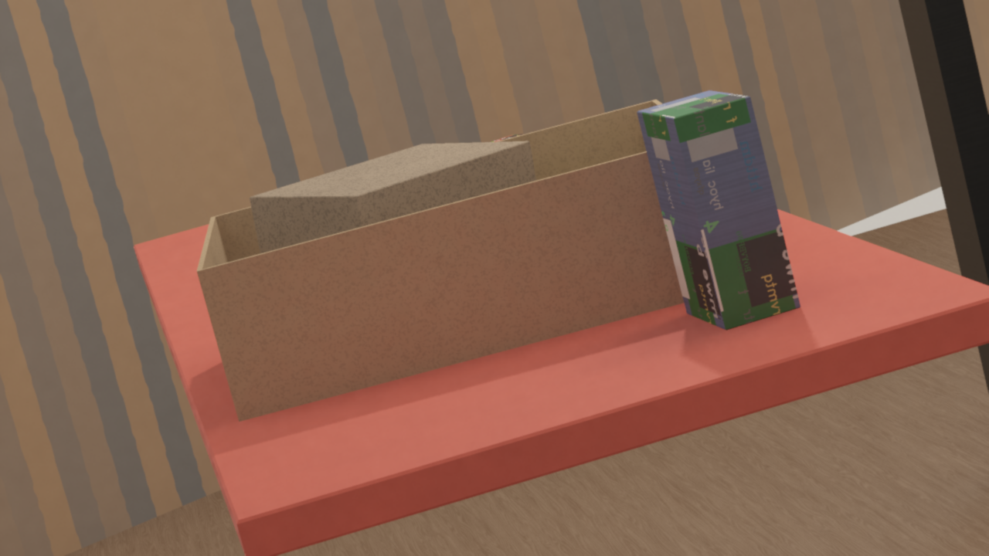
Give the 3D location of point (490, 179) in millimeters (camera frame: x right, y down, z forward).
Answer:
(-3, -80, 2110)

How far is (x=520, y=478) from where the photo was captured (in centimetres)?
171.1

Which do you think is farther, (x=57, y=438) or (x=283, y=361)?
(x=57, y=438)

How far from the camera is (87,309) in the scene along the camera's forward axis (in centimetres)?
555.7

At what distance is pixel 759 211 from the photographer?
185.7 centimetres

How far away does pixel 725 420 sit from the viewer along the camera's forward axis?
1.73 meters

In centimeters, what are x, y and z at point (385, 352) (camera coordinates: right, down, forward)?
(-8.3, 5.7, 198.4)

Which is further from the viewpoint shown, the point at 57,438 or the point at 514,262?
the point at 57,438

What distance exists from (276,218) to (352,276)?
0.14 meters

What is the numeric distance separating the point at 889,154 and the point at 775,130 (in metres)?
0.41

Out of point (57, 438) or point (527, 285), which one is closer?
point (527, 285)

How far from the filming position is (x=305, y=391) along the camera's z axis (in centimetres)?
198.4

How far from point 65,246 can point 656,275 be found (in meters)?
3.69

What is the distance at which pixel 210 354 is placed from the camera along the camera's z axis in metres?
2.30

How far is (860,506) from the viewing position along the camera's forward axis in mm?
4420

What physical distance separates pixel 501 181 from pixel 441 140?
13.106 feet

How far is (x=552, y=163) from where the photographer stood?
226.8cm
